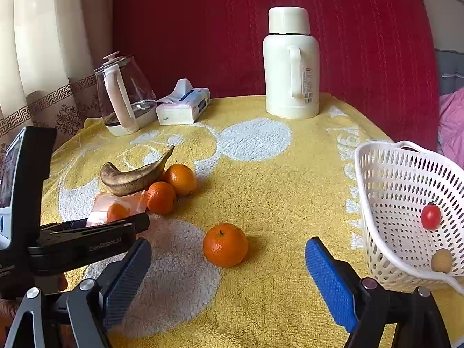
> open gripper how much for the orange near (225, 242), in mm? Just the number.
40
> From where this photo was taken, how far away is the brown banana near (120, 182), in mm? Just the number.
237
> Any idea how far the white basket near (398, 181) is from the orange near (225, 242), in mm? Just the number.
209
